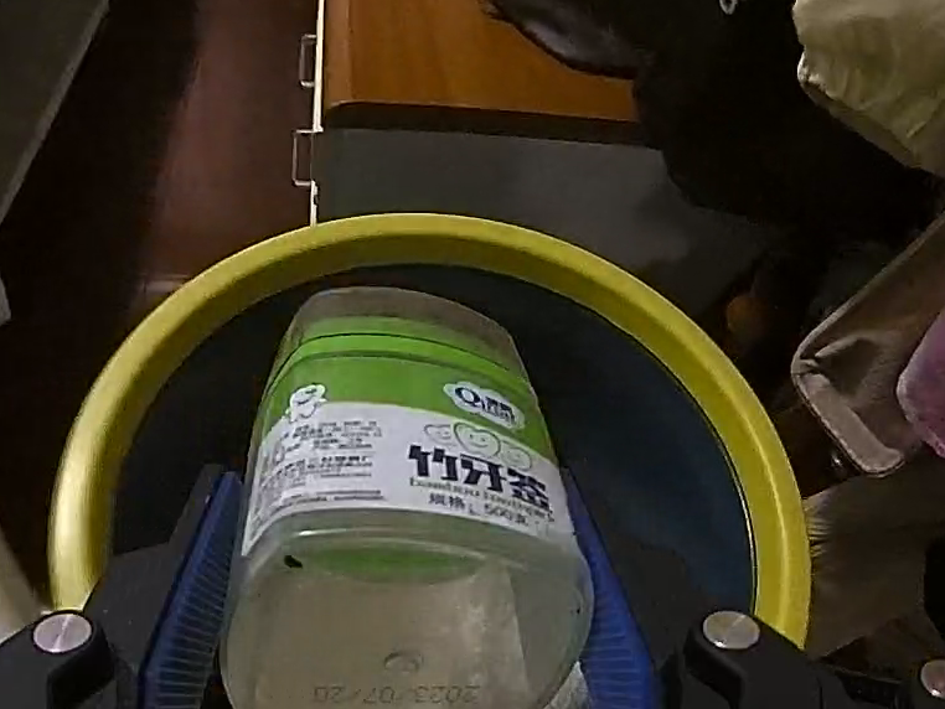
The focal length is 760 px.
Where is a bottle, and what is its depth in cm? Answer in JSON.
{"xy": [407, 606], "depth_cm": 8.7}
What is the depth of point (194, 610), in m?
0.09
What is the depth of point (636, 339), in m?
0.28
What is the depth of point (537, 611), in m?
0.09
